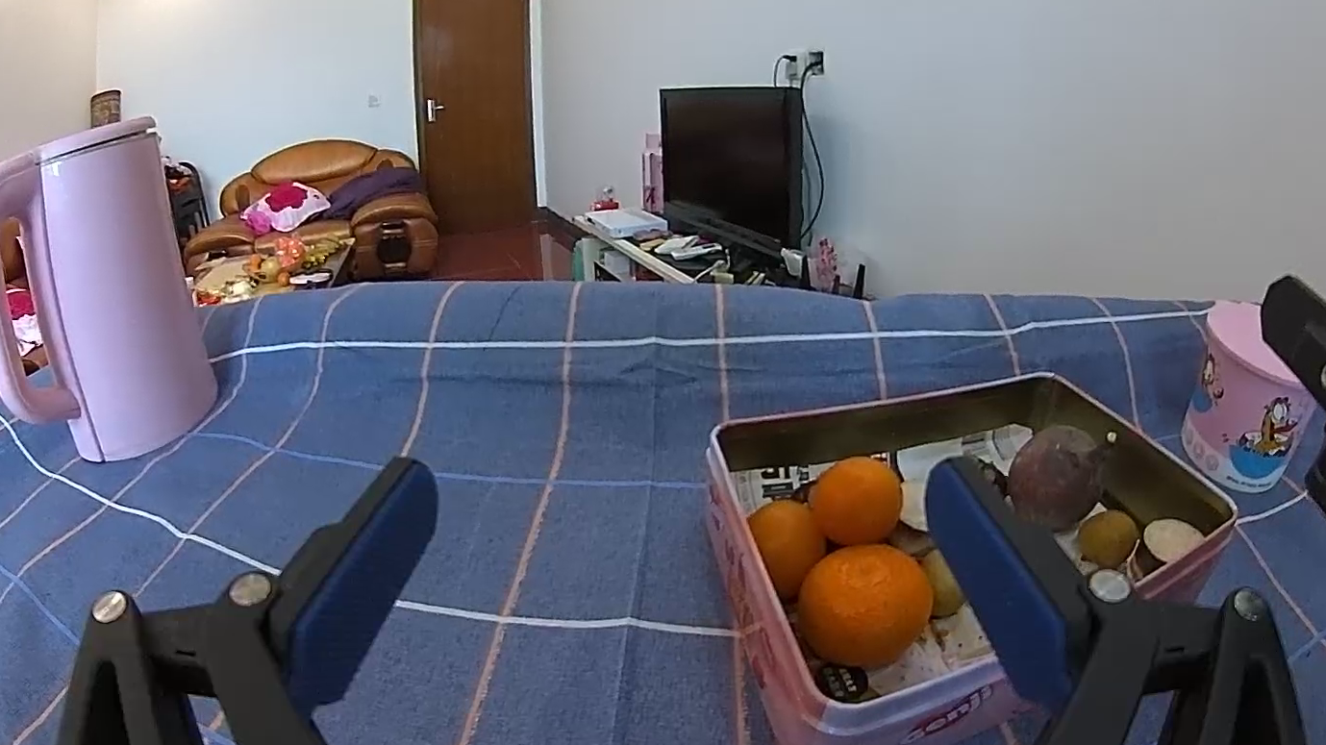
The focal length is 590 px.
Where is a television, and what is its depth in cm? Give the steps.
Pixel: (731, 141)
Edge pixels: (732, 86), (732, 244)
Span in pixels = 244 - 86 = 158 px
Physical span ~ 48.7 cm
Depth = focal length * physical span / span in pixels = 590 * 48.7 / 158 = 181.9 cm
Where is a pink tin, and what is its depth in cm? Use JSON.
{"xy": [827, 740], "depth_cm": 11.8}
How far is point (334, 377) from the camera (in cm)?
34.3
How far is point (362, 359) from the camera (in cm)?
34.5
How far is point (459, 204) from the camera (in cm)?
412.9
